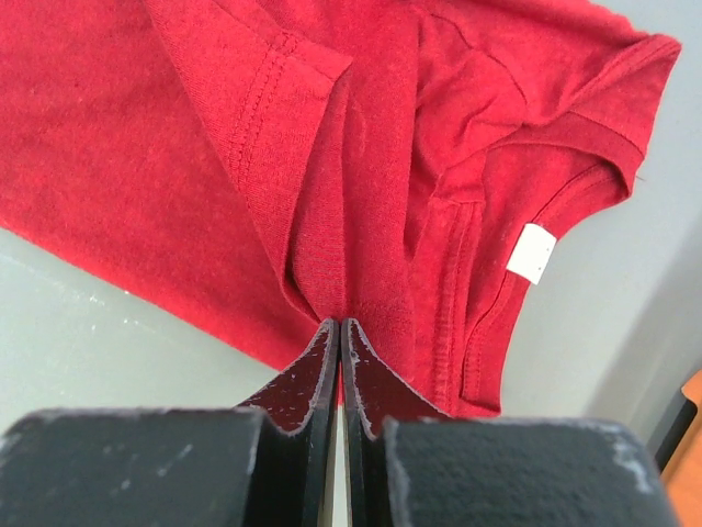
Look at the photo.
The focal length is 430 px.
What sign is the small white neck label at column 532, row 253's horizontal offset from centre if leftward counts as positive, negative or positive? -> negative
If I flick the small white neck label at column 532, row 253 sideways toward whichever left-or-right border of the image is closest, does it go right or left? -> right
